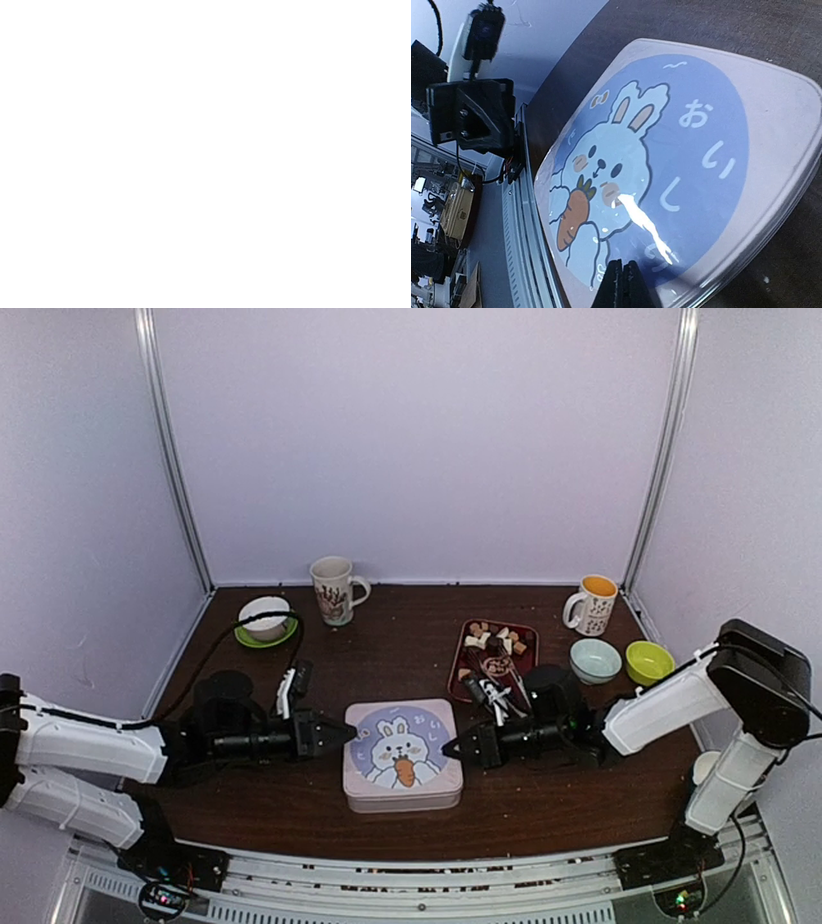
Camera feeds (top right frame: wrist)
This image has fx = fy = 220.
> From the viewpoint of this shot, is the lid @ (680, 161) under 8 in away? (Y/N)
Y
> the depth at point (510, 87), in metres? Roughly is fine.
0.22
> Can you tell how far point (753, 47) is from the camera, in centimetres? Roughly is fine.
16
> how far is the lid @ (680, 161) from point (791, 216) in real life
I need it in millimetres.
83
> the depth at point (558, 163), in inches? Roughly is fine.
7
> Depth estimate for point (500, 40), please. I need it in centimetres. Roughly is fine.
51
